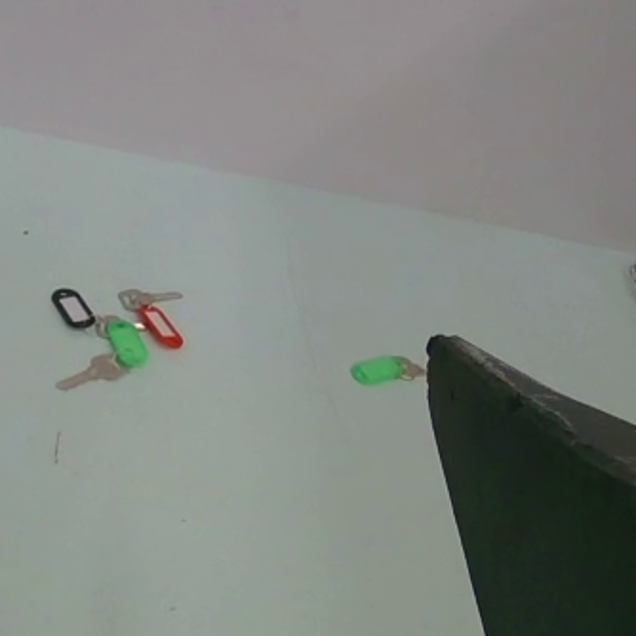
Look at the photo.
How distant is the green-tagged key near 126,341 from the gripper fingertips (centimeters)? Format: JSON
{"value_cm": 40.7}

